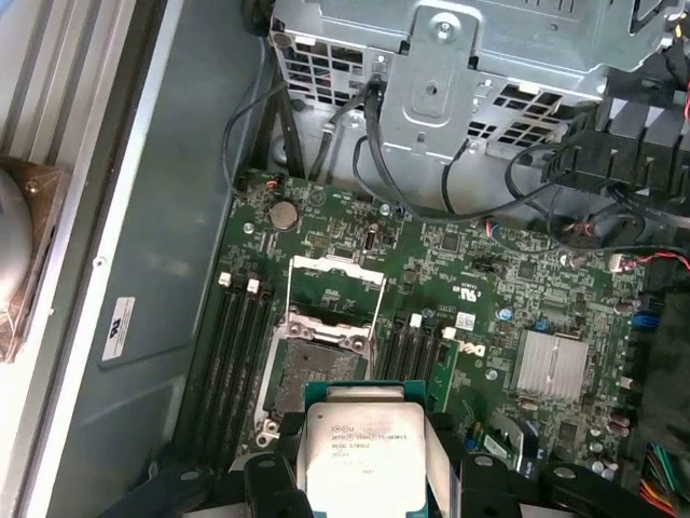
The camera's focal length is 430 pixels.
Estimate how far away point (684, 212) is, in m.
0.240
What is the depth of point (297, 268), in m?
0.312
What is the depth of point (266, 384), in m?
0.304
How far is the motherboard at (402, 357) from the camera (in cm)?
30.8
